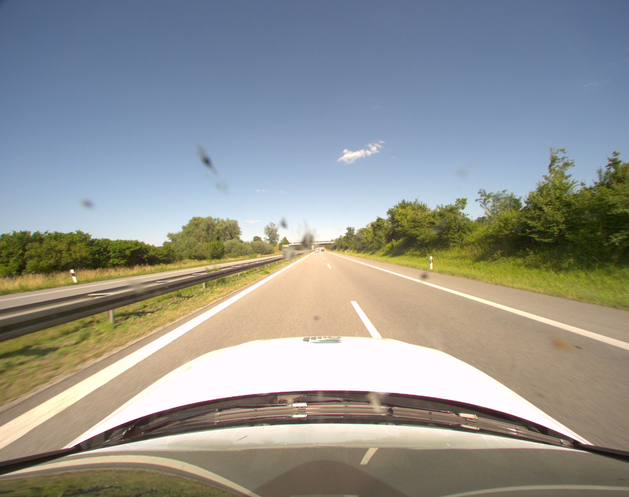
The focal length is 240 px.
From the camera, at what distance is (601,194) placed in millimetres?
10066

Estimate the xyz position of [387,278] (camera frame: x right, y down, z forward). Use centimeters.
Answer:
(344, 155, 1173)

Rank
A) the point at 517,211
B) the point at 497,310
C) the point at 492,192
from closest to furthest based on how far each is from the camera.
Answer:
the point at 497,310, the point at 517,211, the point at 492,192

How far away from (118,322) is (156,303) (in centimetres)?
168

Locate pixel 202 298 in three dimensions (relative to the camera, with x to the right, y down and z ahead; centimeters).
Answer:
(-358, 157, 725)

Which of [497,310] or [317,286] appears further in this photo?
[317,286]

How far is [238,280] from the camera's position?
11.1m

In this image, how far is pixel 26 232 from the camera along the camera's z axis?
2145 cm

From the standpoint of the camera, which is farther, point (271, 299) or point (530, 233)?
point (530, 233)

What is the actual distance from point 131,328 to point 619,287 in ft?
45.2

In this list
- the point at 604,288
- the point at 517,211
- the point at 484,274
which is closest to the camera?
the point at 604,288

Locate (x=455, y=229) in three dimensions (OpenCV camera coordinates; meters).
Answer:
(11.84, -1.48, 20.43)

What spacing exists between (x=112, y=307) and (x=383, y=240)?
1685 inches

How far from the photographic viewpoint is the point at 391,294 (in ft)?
25.4

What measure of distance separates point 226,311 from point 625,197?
14221mm

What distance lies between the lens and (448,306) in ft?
19.5

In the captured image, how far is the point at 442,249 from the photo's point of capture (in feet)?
71.3

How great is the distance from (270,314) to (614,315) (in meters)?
7.50

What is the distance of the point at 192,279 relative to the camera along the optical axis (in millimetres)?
7594

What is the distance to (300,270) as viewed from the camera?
55.1ft

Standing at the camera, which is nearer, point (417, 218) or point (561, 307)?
point (561, 307)

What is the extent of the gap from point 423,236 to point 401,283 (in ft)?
55.8

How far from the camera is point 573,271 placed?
9908 mm
